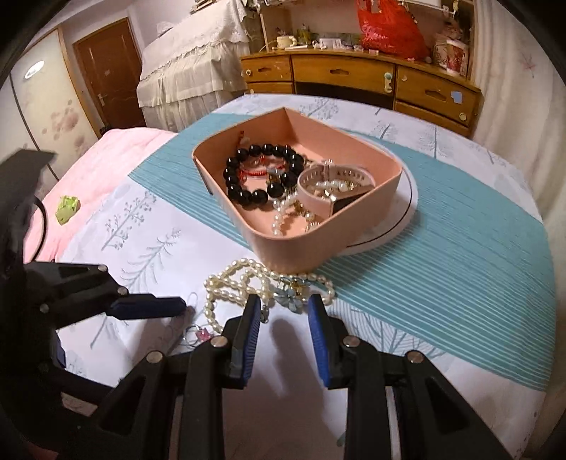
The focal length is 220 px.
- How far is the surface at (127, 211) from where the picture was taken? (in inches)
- 9.5 in
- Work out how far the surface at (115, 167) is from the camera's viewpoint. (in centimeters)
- 66.6 cm
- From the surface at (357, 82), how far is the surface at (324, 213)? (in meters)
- 0.899 m
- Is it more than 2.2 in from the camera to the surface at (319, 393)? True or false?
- True
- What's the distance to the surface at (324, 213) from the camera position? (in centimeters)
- 15.7 cm
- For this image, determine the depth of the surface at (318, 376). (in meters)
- 0.113 m
